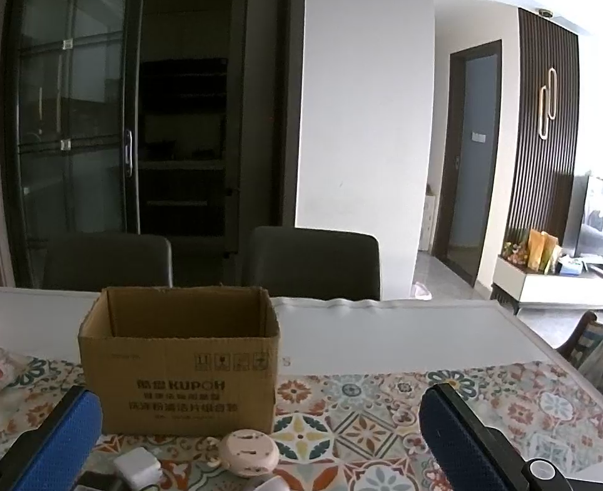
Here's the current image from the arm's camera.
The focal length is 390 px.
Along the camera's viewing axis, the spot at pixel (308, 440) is 0.46 metres out.
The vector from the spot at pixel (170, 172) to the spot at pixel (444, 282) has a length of 2.45 metres.
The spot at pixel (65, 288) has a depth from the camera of 0.85 metres.
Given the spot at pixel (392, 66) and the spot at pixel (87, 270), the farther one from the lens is the spot at pixel (392, 66).
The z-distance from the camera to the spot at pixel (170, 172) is 1.89 metres.
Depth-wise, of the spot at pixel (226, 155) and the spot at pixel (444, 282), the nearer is the spot at pixel (226, 155).
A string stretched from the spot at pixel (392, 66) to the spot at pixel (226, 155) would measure 0.90 metres.
